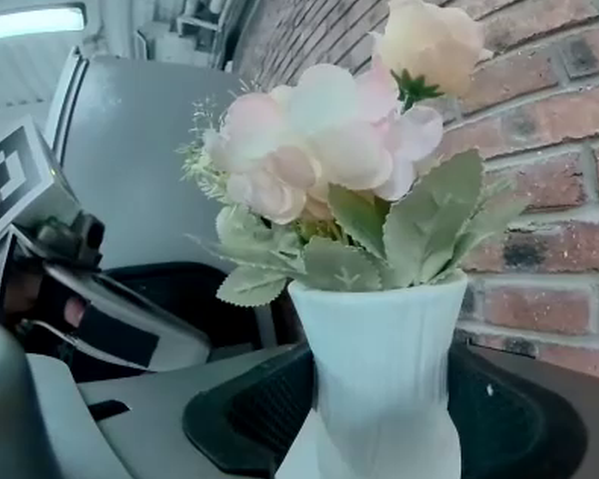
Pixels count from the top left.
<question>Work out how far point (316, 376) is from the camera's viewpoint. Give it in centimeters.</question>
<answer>Point (316, 376) sits 8.9 centimeters from the camera.</answer>
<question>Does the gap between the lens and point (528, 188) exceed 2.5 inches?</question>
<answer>yes</answer>
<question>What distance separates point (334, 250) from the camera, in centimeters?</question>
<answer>Point (334, 250) lies at roughly 8.2 centimeters from the camera.</answer>
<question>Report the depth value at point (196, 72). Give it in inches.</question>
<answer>The camera is separated from point (196, 72) by 22.3 inches.</answer>
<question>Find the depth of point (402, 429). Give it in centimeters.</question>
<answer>The camera sees point (402, 429) at a depth of 6.6 centimeters.</answer>
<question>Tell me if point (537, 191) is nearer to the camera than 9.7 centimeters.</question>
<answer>no</answer>
